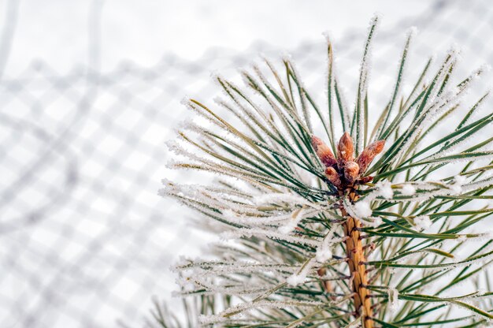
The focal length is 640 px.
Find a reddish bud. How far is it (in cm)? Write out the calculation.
Position in the image: (369, 154)
Edges: (359, 172), (382, 140)
Size in pixels = sqrt((382 - 359)^2 + (172 - 140)^2) = 39 px
True size: about 1.2 cm
Depth = focal length * true size / size in pixels = 640 * 1.2 / 39 = 19.7 cm
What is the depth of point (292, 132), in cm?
20.6
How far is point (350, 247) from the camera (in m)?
0.205
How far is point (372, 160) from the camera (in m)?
0.201
